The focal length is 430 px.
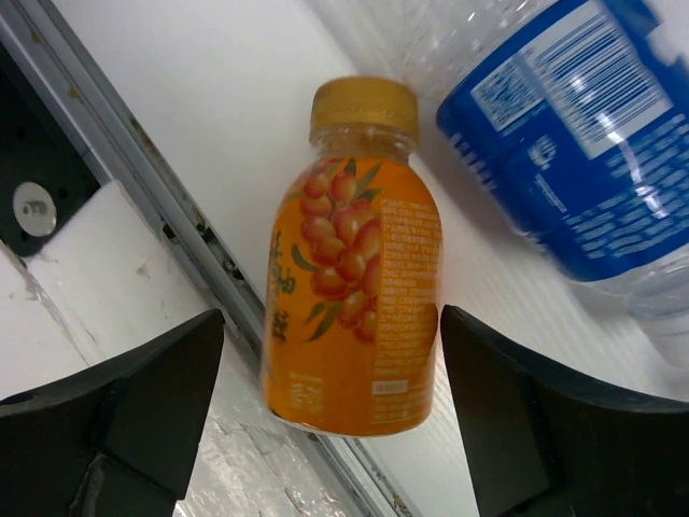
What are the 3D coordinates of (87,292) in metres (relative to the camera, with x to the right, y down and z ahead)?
(-0.148, 0.018, 0.242)

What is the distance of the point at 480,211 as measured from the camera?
17.5 centimetres

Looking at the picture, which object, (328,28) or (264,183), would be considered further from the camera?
(264,183)

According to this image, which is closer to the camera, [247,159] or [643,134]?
[643,134]

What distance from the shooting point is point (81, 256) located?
0.24 meters

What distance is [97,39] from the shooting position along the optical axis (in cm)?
21.3

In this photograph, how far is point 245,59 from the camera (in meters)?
0.19

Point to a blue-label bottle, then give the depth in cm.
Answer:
[581, 129], 10.5 cm

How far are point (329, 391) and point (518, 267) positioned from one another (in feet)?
0.32

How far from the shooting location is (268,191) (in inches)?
7.94

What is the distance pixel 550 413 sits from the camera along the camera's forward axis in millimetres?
69

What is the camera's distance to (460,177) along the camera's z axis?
0.17m

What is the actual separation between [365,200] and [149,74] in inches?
5.89

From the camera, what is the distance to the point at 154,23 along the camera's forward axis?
0.20m

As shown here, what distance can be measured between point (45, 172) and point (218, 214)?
0.10 m

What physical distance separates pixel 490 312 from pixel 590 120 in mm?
96

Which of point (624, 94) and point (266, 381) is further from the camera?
point (266, 381)

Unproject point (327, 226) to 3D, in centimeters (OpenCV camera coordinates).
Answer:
(-0.6, -1.1, 13.0)
